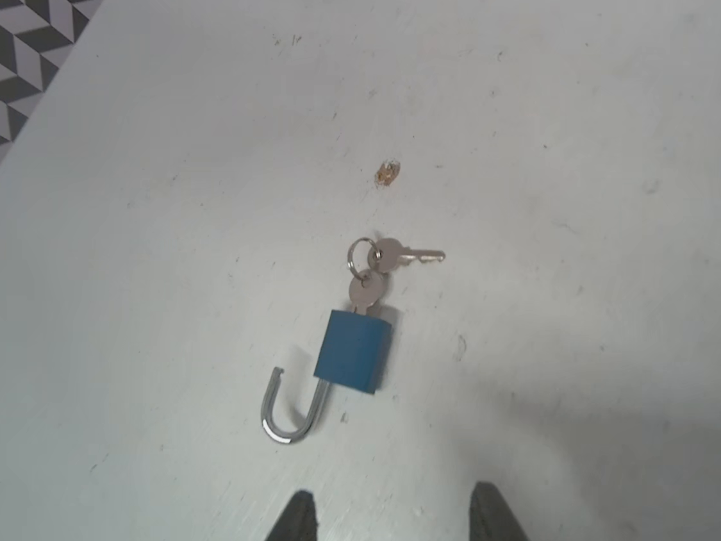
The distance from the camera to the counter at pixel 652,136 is 14.0 cm.
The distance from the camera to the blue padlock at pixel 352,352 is 15.3 cm.
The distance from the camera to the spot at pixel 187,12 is 30.3 cm.
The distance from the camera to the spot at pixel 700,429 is 10.9 cm.
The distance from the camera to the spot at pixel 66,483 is 20.4 cm.
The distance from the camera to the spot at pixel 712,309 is 11.6 cm.
